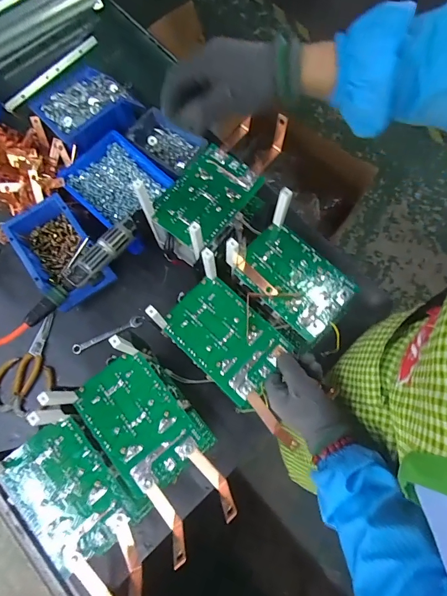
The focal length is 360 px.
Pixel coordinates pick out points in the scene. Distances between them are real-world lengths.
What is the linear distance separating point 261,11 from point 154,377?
1.920 metres

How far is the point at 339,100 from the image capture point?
14.07 inches

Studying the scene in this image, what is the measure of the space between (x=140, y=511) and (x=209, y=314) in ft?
1.023

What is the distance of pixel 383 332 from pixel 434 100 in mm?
264

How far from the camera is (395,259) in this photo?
1430 millimetres

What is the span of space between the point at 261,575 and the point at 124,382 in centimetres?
102.5

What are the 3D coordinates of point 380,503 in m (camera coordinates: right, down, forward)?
(0.155, 0.204, 0.353)

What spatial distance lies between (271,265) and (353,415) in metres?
0.234

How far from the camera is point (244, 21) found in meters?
1.694

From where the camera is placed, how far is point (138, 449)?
18.39 inches

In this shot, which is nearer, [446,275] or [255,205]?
[255,205]

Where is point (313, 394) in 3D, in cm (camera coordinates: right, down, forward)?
(11.2, 12.0, 44.4)

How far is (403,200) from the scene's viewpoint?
4.844 feet

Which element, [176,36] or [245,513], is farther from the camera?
[176,36]

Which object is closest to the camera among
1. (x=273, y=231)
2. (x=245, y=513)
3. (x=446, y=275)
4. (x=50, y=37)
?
(x=273, y=231)

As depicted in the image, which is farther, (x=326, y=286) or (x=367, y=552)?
(x=326, y=286)

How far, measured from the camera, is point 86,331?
63.9 centimetres

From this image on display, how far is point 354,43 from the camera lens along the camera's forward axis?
31.7cm

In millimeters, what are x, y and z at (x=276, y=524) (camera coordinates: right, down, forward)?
(175, 754, 1188)

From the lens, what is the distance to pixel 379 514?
34.6cm

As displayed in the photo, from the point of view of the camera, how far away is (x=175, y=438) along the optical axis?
1.553 ft

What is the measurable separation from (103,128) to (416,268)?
4.069ft

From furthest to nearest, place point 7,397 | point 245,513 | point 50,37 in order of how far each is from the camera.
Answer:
point 245,513
point 50,37
point 7,397
